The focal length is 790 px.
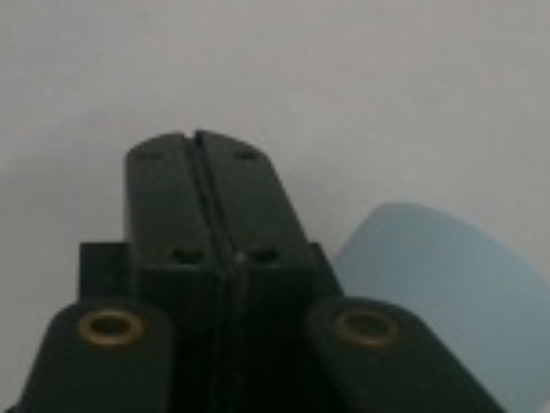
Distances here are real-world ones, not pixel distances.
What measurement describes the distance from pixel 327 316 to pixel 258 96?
0.209ft

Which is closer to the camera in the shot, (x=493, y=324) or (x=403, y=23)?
(x=493, y=324)

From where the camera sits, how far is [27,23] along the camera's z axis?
12.7 cm

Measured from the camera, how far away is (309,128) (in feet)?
0.432

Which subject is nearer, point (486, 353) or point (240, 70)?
point (486, 353)

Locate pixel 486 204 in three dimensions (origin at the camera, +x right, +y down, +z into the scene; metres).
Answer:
(0.032, -0.001, 0.133)

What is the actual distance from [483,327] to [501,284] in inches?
0.44

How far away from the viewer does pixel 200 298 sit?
7.4 cm

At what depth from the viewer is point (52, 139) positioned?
0.122 meters

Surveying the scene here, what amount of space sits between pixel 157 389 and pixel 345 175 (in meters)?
0.075

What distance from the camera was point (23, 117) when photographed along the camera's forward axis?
0.122 metres

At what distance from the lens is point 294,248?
79mm

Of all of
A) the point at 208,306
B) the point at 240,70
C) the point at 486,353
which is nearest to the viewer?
the point at 208,306

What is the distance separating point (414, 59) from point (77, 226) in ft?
0.209

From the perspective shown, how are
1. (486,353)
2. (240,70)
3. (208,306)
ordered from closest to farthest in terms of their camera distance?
(208,306) → (486,353) → (240,70)

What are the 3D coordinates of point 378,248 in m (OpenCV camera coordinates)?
(0.013, 0.005, 0.111)

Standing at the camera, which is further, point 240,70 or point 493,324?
point 240,70

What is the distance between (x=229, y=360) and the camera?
0.076 m

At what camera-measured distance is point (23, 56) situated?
12.5 cm

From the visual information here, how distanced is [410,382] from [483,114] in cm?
8.1

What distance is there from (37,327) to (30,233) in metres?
0.015

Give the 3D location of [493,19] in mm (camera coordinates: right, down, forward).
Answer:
(37, -33, 145)

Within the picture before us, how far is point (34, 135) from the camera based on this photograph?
121mm
